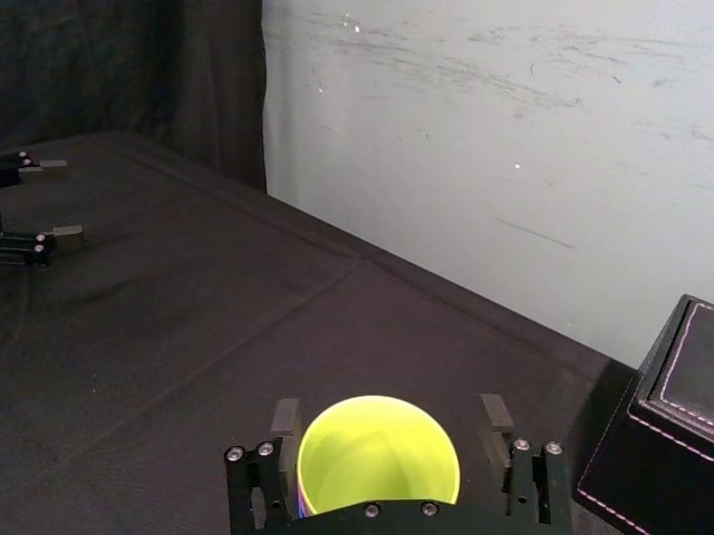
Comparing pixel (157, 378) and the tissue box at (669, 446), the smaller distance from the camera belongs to the tissue box at (669, 446).
